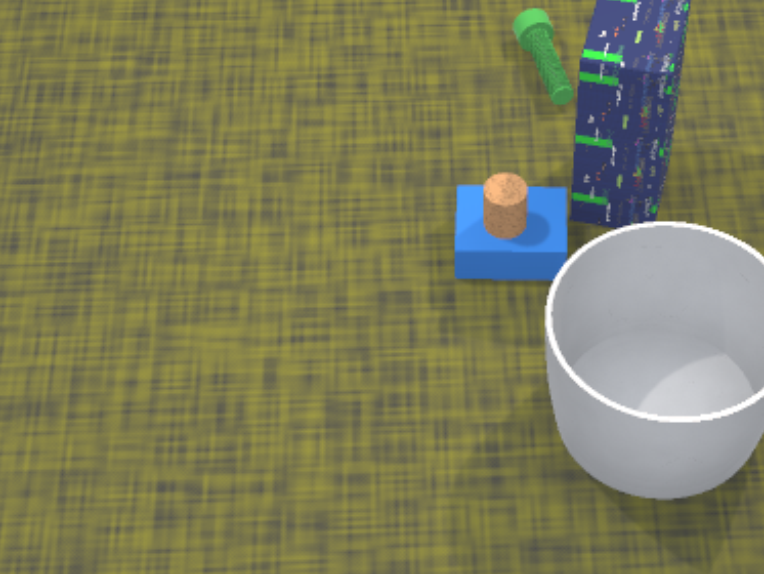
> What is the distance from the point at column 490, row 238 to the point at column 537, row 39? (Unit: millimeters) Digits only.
183
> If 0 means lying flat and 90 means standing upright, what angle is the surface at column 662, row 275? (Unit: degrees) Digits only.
85
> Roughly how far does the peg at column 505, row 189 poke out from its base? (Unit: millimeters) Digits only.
30
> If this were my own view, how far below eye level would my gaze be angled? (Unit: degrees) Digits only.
51
